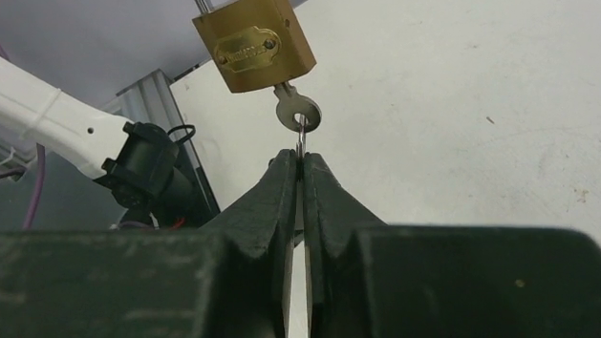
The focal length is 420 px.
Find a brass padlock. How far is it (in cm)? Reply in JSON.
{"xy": [249, 31], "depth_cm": 11.2}
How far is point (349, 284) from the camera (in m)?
0.037
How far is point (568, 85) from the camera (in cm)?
50.3
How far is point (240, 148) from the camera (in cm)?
60.3
